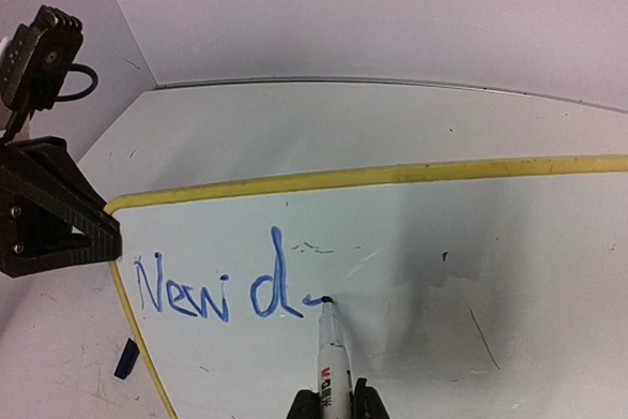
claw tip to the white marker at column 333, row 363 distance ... 0.014 m
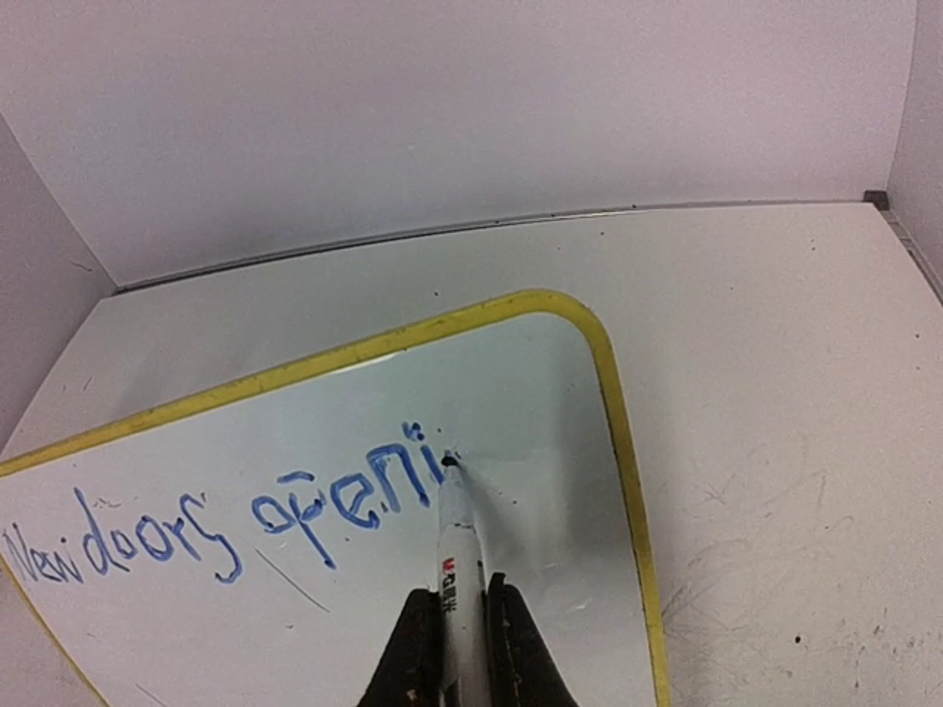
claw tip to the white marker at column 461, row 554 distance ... 0.012 m
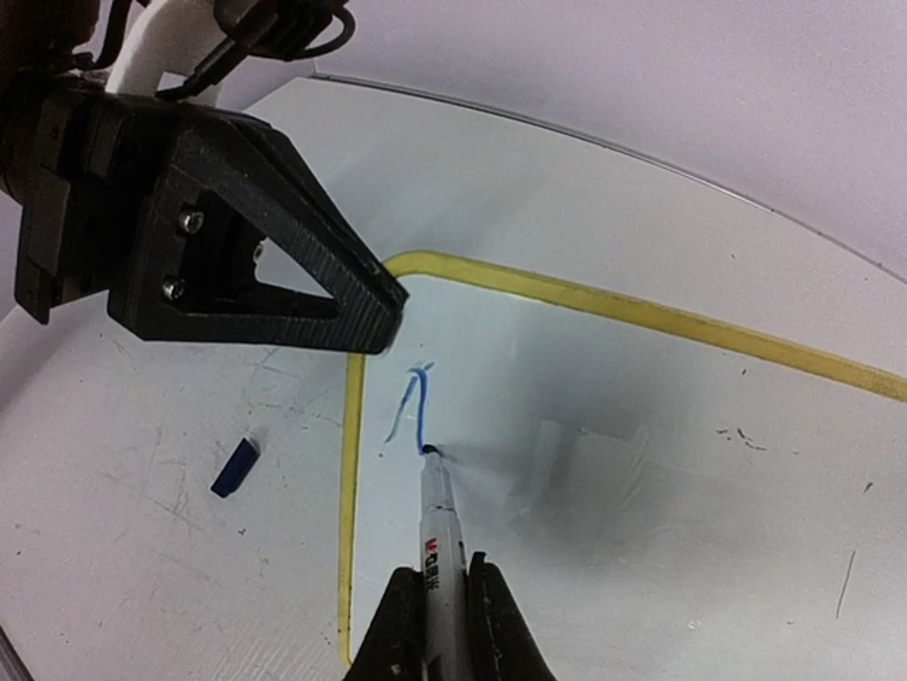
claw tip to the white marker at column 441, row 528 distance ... 0.016 m
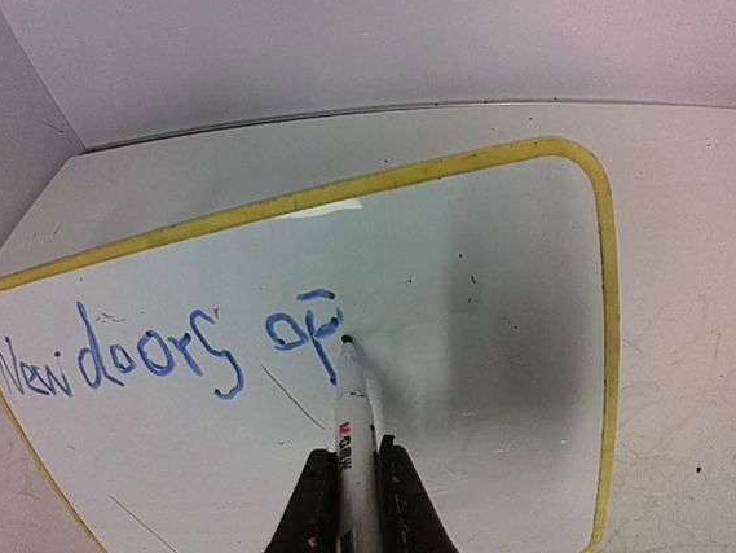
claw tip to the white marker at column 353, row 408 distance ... 0.018 m
